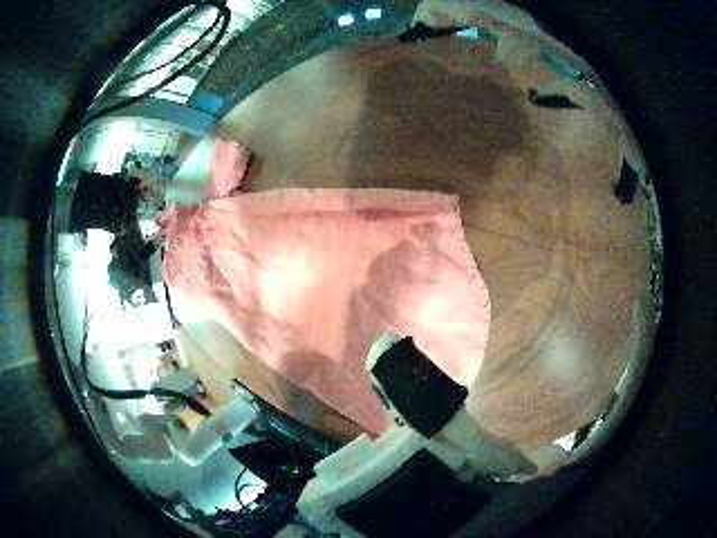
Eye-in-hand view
**Estimate the real-world distance between the spot at pixel (x=440, y=180) and the spot at pixel (x=355, y=290). Roughly is fine.**
Between the spot at pixel (x=440, y=180) and the spot at pixel (x=355, y=290), the distance is 120 millimeters.

**Not the pixel distance, the real one: how far is the spot at pixel (x=213, y=263) from the spot at pixel (x=240, y=220)? Roughly is fine.**
The vector from the spot at pixel (x=213, y=263) to the spot at pixel (x=240, y=220) has a length of 78 millimeters.

**whats closer to the camera the spot at pixel (x=451, y=305) or the spot at pixel (x=355, y=290)**
The nearer to the camera, of the spot at pixel (x=451, y=305) and the spot at pixel (x=355, y=290), is the spot at pixel (x=451, y=305).

**closest to cam between the spot at pixel (x=213, y=263) and the spot at pixel (x=440, y=180)?**
Of the spot at pixel (x=213, y=263) and the spot at pixel (x=440, y=180), the lower depth value goes to the spot at pixel (x=440, y=180).

